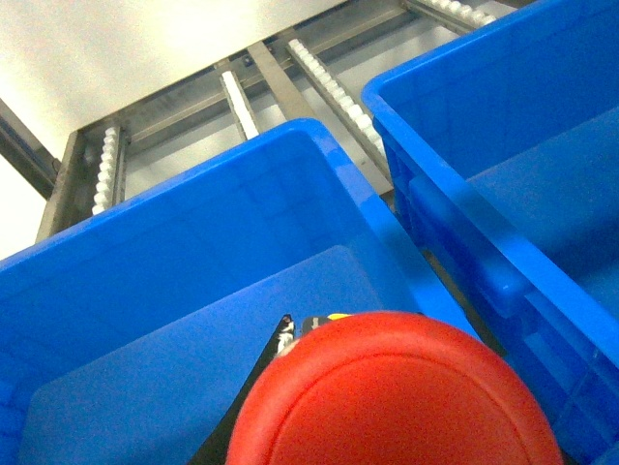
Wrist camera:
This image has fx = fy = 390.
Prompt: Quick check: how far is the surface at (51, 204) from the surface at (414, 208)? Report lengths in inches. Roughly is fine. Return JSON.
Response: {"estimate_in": 28}

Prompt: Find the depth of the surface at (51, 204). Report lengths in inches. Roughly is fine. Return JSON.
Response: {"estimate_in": 28}

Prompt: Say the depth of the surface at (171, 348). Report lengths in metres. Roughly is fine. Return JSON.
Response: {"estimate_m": 0.42}

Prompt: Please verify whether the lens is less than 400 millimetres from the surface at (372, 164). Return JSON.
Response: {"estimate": false}

